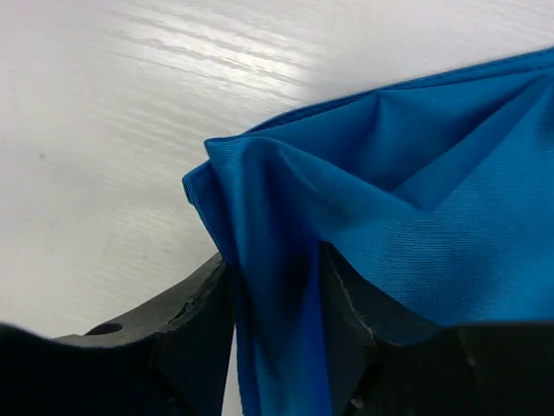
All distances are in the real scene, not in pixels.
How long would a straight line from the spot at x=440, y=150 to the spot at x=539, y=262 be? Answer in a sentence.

The spot at x=440, y=150 and the spot at x=539, y=262 are 6.0 cm apart.

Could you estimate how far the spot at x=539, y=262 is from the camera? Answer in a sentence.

The distance between the lens and the spot at x=539, y=262 is 15.2 cm.

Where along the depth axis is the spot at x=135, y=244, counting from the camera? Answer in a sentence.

Measured from the camera, the spot at x=135, y=244 is 18.3 cm away.

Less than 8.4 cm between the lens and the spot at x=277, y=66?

Nope

